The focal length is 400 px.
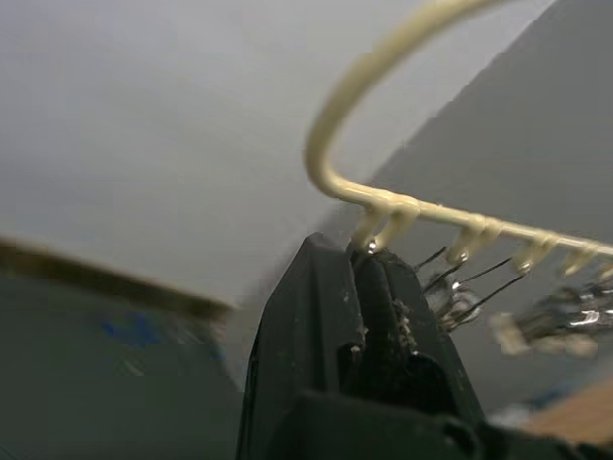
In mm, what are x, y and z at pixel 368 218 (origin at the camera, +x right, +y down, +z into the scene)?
(14, -2, 92)

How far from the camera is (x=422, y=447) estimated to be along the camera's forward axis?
0.166 feet

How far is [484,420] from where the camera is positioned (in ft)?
0.208

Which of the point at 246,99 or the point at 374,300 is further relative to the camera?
the point at 246,99

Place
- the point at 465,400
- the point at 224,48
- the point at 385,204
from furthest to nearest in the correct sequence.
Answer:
the point at 224,48, the point at 385,204, the point at 465,400

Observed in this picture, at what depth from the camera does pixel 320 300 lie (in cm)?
7.0

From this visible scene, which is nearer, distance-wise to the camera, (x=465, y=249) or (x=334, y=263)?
(x=334, y=263)

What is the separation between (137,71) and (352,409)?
641 mm

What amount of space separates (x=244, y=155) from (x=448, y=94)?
42.9 cm

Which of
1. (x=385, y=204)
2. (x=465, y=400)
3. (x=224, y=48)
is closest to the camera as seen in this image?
(x=465, y=400)

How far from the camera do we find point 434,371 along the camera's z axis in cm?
6.3

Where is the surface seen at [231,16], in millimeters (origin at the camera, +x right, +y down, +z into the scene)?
(-109, -309, 571)

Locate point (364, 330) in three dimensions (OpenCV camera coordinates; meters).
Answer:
(0.010, 0.017, 0.069)

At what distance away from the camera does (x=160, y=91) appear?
60.9cm

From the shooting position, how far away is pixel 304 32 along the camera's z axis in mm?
616

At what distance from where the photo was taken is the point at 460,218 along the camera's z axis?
0.369ft

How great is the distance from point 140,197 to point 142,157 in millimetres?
88

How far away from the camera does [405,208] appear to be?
93mm

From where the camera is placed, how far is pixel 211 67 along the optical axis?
612 mm

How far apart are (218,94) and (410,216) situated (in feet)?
2.013

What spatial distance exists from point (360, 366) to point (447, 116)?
83.3 cm

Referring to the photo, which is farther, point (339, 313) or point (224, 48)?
point (224, 48)
